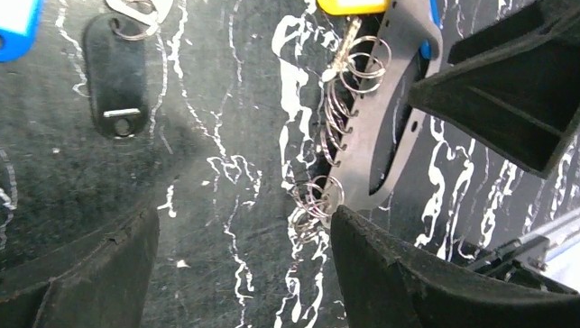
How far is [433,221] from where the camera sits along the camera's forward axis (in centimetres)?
33.2

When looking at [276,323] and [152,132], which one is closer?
[152,132]

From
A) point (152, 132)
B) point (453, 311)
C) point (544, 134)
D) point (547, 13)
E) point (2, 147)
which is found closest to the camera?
point (453, 311)

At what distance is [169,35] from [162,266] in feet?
0.350

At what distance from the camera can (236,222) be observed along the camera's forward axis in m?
0.204

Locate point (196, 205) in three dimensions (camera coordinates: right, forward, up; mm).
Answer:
(-46, 185, -20)

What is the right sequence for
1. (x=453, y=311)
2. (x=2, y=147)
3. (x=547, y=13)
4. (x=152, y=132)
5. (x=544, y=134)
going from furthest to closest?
(x=547, y=13)
(x=544, y=134)
(x=152, y=132)
(x=2, y=147)
(x=453, y=311)

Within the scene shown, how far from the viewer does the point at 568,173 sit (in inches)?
19.68

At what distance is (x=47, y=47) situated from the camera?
0.128 m

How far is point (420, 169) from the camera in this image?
29.8cm

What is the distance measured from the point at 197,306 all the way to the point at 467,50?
0.731 ft

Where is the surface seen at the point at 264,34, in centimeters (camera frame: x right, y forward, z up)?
(-1.2, 18.3, 6.1)

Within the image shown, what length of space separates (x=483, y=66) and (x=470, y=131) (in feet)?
0.113

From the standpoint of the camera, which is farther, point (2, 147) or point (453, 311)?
point (2, 147)

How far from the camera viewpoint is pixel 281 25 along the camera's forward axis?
187 millimetres

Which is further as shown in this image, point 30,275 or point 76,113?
point 76,113

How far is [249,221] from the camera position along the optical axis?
0.687 feet

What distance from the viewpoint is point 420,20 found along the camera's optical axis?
0.800 ft

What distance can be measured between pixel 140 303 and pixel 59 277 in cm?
5.3

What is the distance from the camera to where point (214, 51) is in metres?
0.169

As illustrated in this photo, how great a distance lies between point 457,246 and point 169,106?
12.20 inches

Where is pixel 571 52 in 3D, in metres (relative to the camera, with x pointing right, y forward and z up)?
(0.110, 0.165, 0.044)

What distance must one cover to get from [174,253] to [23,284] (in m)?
0.120
